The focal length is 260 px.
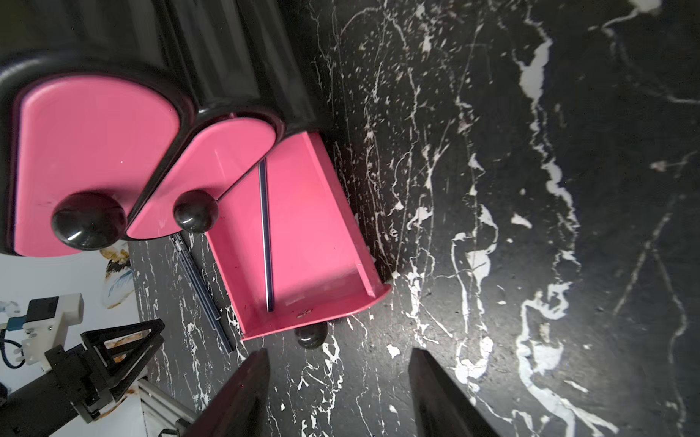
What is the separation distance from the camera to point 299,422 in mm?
293

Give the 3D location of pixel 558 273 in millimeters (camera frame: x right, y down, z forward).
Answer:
(121, 30, 153)

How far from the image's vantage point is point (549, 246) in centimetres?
15.4

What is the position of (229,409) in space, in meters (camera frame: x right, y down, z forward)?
(-0.031, 0.045, 0.063)

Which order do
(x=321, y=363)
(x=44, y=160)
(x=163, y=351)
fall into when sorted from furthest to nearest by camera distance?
(x=163, y=351), (x=321, y=363), (x=44, y=160)

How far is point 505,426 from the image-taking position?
176 mm

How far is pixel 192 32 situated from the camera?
0.127 meters

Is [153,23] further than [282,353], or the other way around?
[282,353]

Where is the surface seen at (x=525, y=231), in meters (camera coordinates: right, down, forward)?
(0.106, 0.007, 0.160)

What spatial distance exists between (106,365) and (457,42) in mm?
433

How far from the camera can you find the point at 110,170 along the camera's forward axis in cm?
12.8

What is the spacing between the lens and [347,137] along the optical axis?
0.220 meters

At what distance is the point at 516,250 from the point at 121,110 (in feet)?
0.714

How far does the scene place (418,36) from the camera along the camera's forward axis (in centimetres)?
18.1

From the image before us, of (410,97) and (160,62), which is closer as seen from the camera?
(160,62)

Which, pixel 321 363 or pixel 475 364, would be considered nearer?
pixel 475 364

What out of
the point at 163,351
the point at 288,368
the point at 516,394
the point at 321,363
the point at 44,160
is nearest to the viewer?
the point at 44,160

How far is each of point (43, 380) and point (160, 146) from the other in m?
0.300

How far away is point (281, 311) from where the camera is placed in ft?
0.880

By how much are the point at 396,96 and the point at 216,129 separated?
12.8 centimetres

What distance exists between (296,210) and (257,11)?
146 millimetres

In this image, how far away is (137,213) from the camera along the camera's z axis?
18.0 centimetres

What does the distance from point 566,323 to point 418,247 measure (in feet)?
0.305
